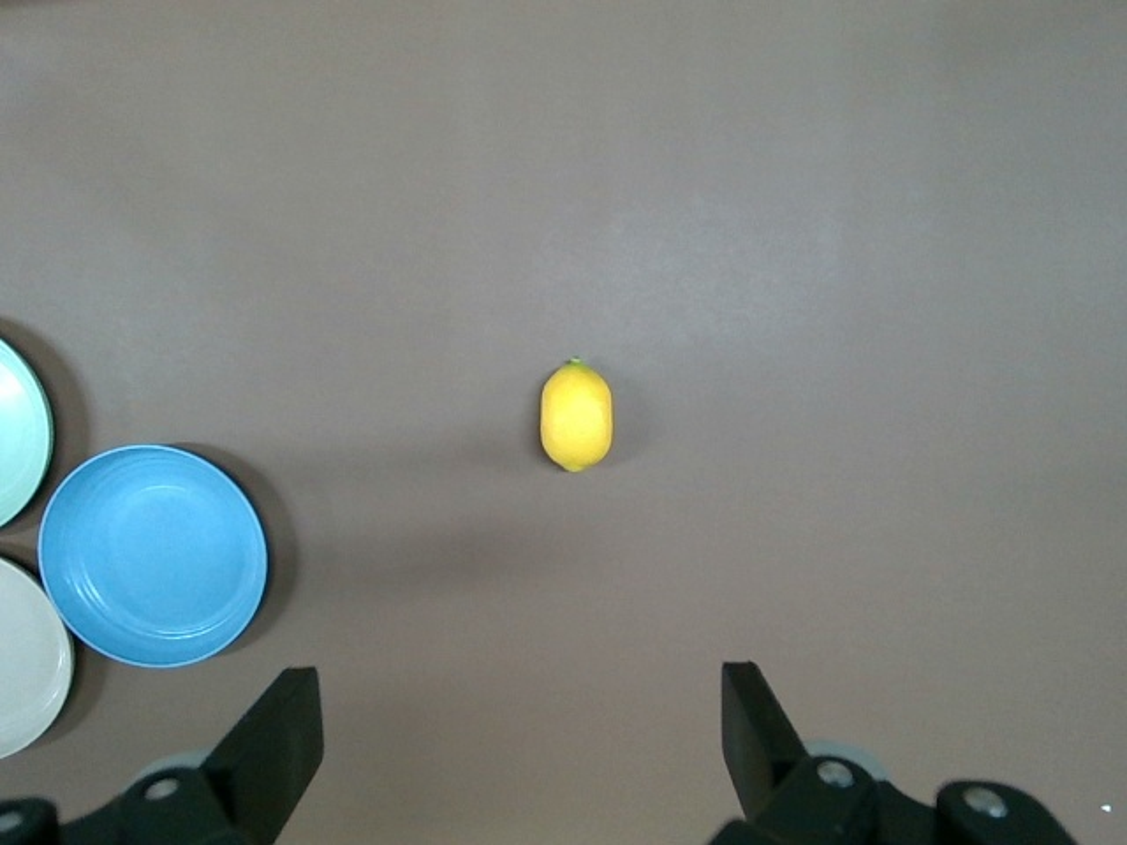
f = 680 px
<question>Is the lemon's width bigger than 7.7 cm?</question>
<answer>no</answer>
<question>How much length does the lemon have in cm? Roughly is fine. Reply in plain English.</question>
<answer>At its longest, the lemon measures roughly 9 cm.</answer>
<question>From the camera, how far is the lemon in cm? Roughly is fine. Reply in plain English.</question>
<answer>Judging by eye, the lemon is 54 cm from the camera.</answer>
